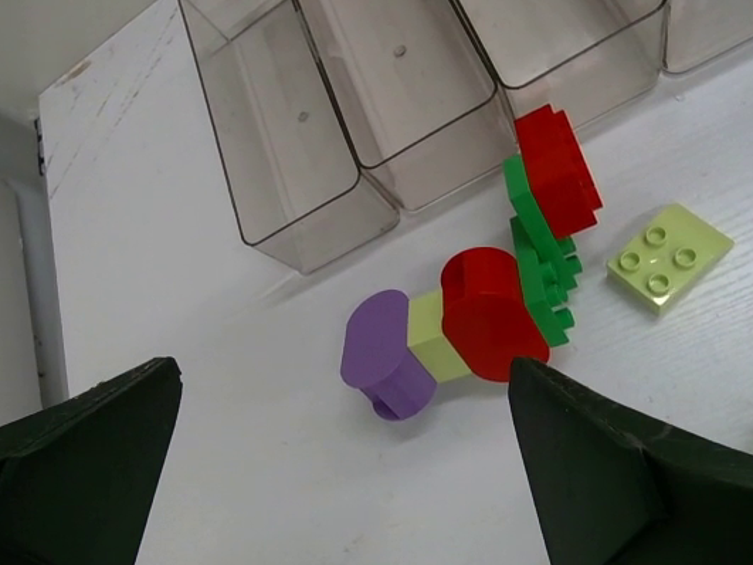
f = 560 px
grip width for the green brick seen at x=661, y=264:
3.2 cm
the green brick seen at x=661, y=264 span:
4.6 cm
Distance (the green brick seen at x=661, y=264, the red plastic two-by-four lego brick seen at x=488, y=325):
8.6 cm
